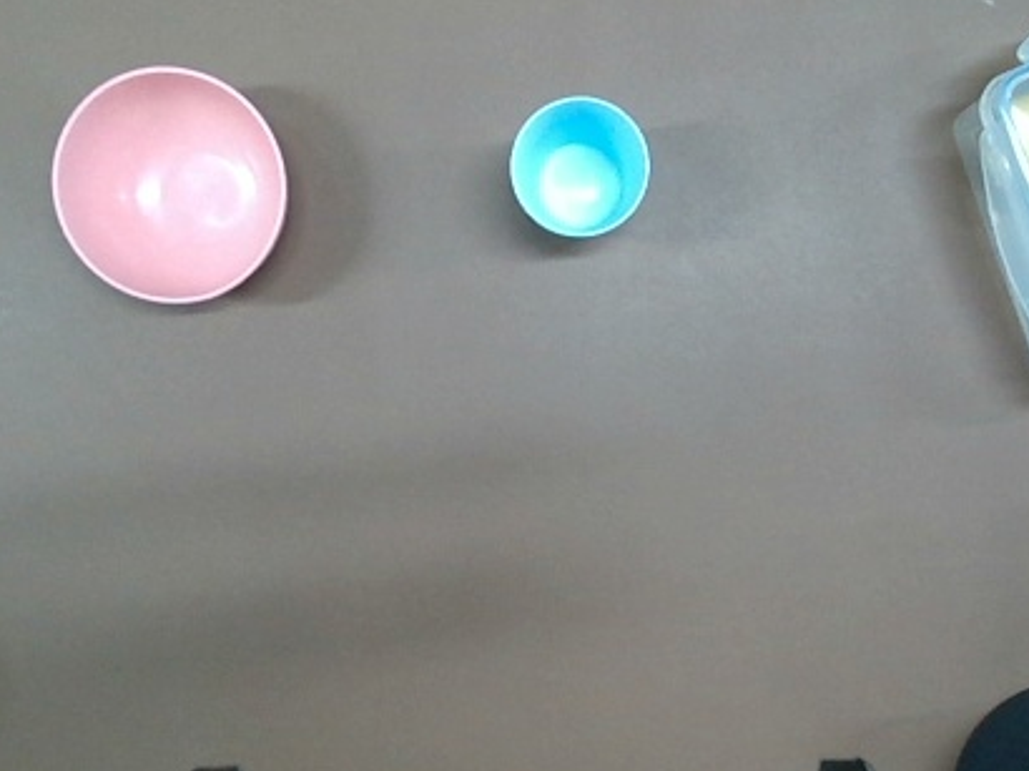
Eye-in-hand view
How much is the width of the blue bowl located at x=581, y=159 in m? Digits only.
0.081

